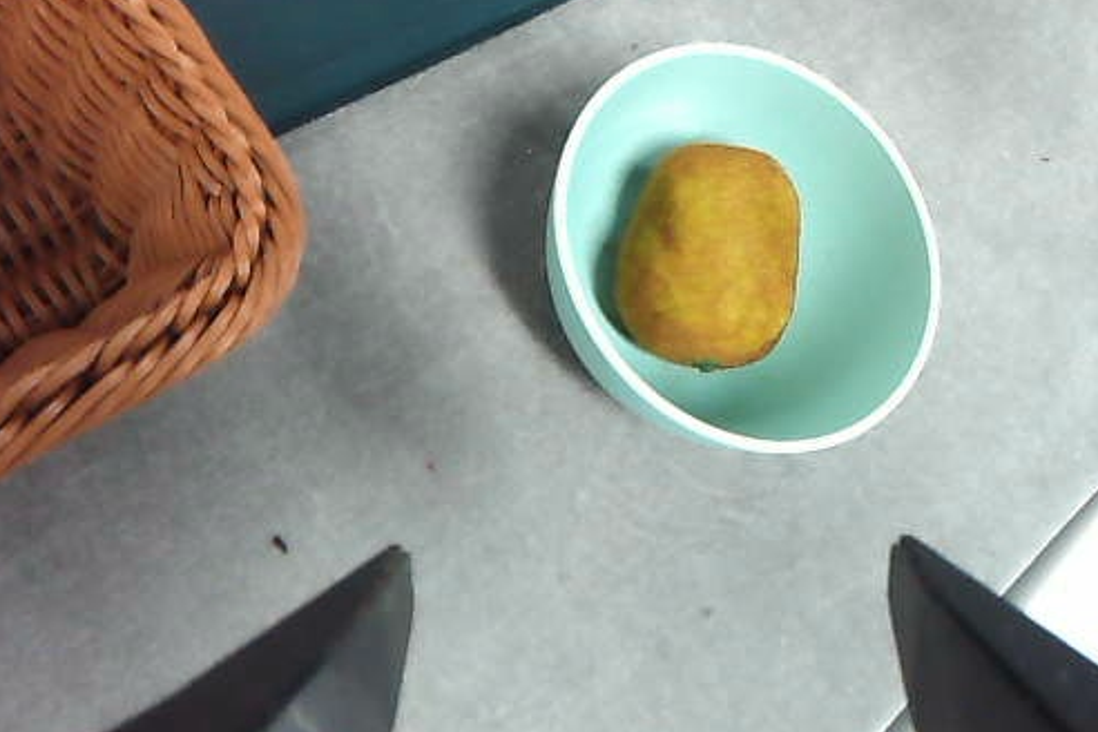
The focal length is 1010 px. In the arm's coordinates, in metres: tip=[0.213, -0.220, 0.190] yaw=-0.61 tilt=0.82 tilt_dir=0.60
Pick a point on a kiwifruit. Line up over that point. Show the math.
Kiwifruit: at (706, 257)
Going straight down, the gripper lands at: (437, 668)
Offset right in the image ≈ 0.059 m
Offset up in the image ≈ 0.107 m
Image right, in the arm's axes = (cos(yaw), sin(yaw)) = (cos(-0.61), sin(-0.61)) = (0.820, -0.573)
Image up, in the arm's axes = (-sin(yaw), cos(yaw)) = (0.573, 0.820)
Move = offset right × image right + offset up × image up = 0.059 × (0.820, -0.573) + 0.107 × (0.573, 0.820) = (0.110, 0.054) m
Target = tip + move = (0.213, -0.220) + (0.110, 0.054) = (0.323, -0.166) m
Distance to move = √(0.110² + 0.054²) = 0.123 m
Already lined up (within 0.02 m)? 0.123 ≥ 0.02, so no
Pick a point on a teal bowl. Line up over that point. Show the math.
Teal bowl: at (875, 315)
Going straight down, the gripper lands at: (437, 668)
Offset right in the image ≈ 0.120 m
Offset up in the image ≈ 0.102 m
Image right, in the arm's axes = (cos(yaw), sin(yaw)) = (cos(-0.61), sin(-0.61)) = (0.820, -0.573)
Image up, in the arm's axes = (-sin(yaw), cos(yaw)) = (0.573, 0.820)
Move = offset right × image right + offset up × image up = 0.120 × (0.820, -0.573) + 0.102 × (0.573, 0.820) = (0.157, 0.015) m
Target = tip + move = (0.213, -0.220) + (0.157, 0.015) = (0.370, -0.205) m
Distance to move = √(0.157² + 0.015²) = 0.158 m
Already lined up (within 0.02 m)? 0.158 ≥ 0.02, so no
